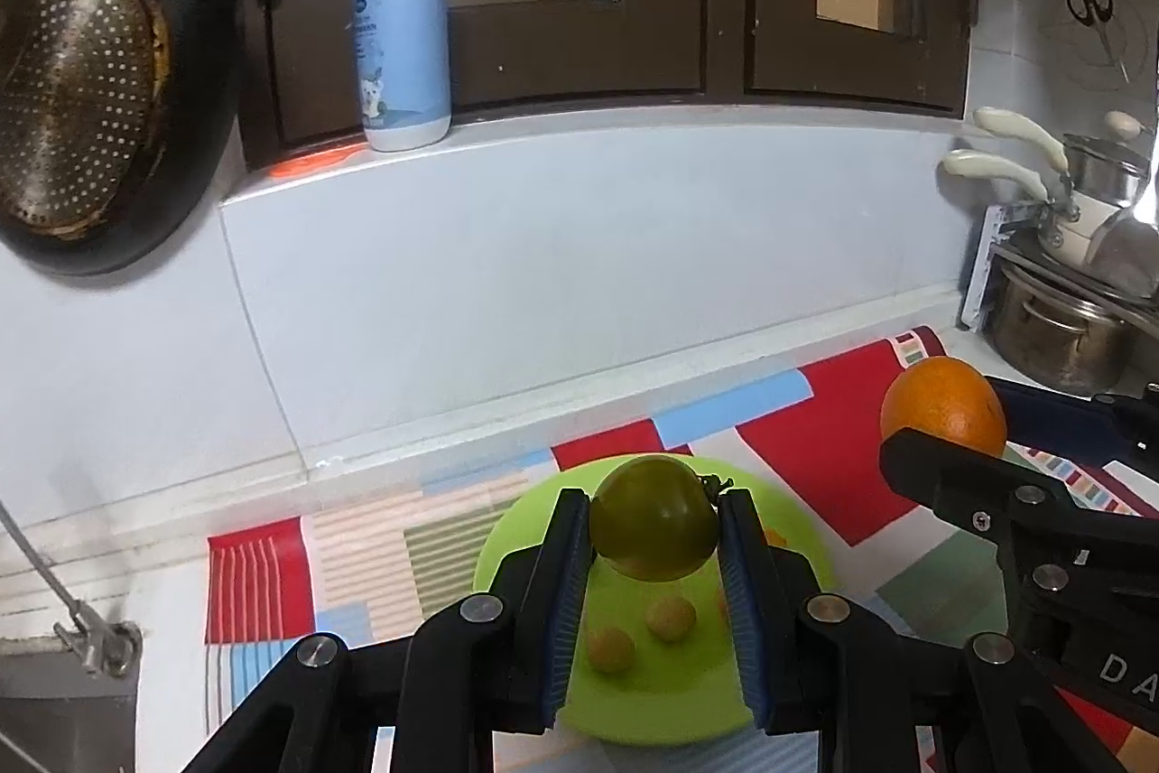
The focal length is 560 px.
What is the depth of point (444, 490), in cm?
37.7
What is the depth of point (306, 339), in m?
0.31
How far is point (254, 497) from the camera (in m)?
0.32
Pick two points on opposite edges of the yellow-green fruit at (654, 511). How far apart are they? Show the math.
True span ≈ 2.7 cm
Opposite edges: (654, 455), (654, 581)
Span in pixels = 581 - 455 = 126 px
